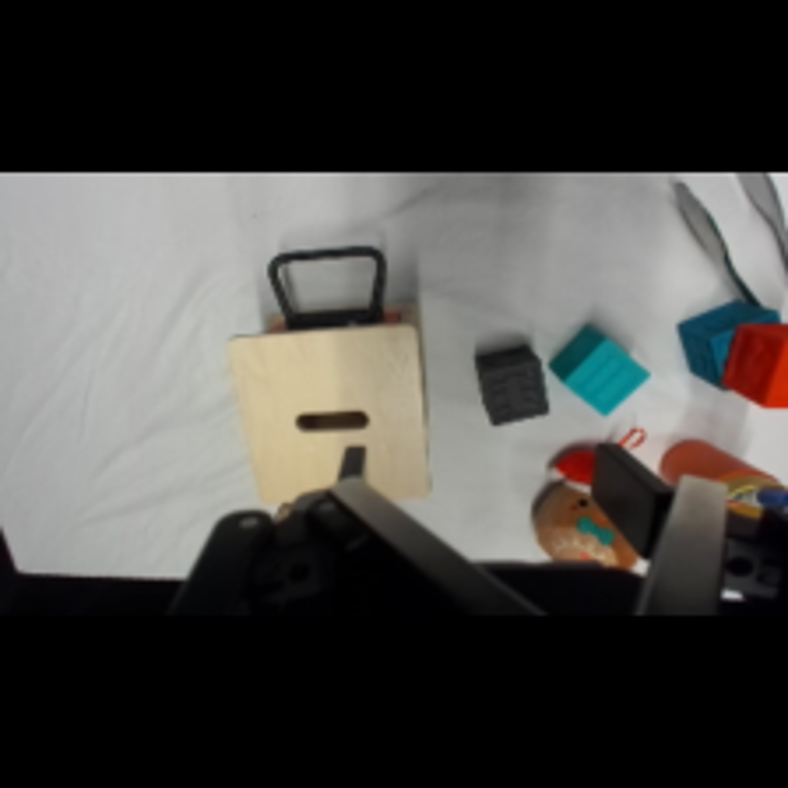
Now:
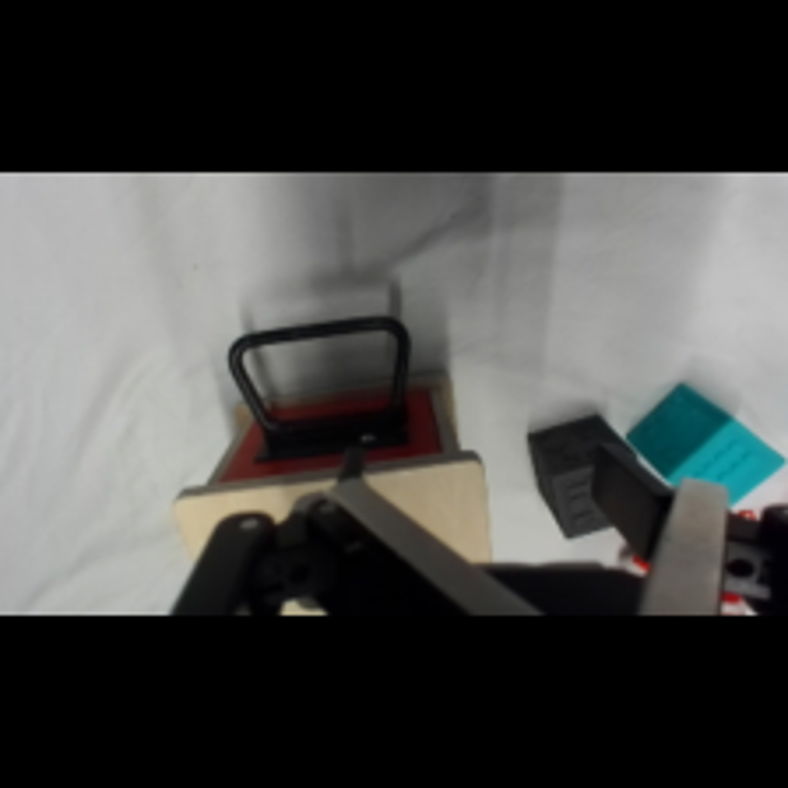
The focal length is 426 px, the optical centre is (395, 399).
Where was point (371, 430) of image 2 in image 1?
[354, 319]
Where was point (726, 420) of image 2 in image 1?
[603, 340]
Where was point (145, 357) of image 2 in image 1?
[214, 275]
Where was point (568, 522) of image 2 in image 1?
[494, 412]
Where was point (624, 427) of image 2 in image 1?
[546, 356]
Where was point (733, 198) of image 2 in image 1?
[614, 189]
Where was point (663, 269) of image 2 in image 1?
[568, 236]
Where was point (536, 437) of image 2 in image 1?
[481, 358]
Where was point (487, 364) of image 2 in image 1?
[445, 297]
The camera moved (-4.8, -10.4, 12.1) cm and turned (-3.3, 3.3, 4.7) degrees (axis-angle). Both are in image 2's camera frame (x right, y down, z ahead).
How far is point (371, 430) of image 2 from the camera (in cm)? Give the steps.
Match in image 1: (354, 319)
Lens distortion: small
Corrected for the turn = (354, 319) rotated by (3.3, -3.3, -4.7) degrees = (321, 297)
Parallax in y = 297 - 430 = -133 px
Pixels from centre = 297 - 399 = -102 px
Depth = (focal length × move down - pixels from centre × move ahead) / parallax = (426 × (-10.4) - (-102) × 12.1) / (-133) = (-4430.4 - (-1234.2)) / (-133) = -3196.2 / (-133) = 24.0 cm
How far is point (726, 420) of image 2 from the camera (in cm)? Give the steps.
Match in image 1: (603, 340)
Lens distortion: small
Corrected for the turn = (603, 340) rotated by (3.3, -3.3, -4.7) degrees = (569, 301)
Parallax in x = 569 - 726 = -157 px
Pixels from centre = 569 - 395 = 174 px
Depth = (focal length × move right - pixels from centre × move ahead) / parallax = (426 × (-4.8) - 174 × 12.1) / (-157) = (-2044.8 - 2105.4) / (-157) = -4150.2 / (-157) = 26.4 cm
